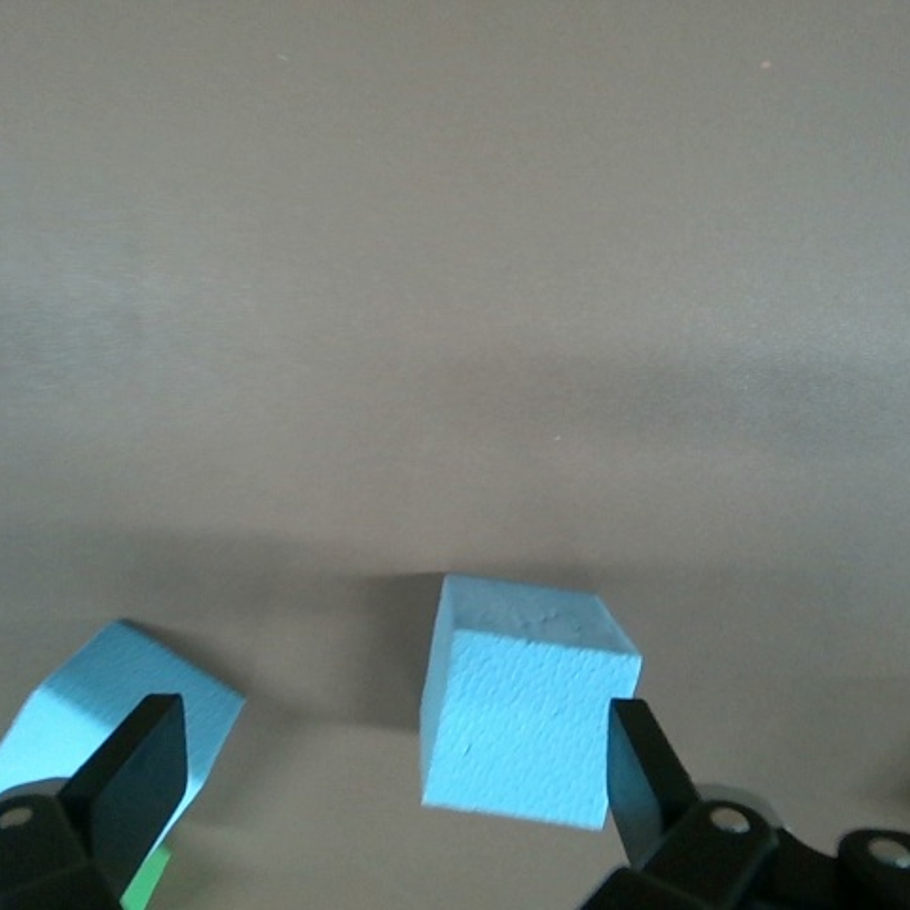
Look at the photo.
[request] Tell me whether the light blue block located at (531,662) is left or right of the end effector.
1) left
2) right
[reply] 2)
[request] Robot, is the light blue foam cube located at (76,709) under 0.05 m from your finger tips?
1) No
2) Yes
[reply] 1)
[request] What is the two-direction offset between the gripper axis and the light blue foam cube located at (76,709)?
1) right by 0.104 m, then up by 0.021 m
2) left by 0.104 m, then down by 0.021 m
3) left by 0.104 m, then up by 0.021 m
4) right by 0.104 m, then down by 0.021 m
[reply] 2)
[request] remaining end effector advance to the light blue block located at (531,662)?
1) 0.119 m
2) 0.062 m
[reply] 2)
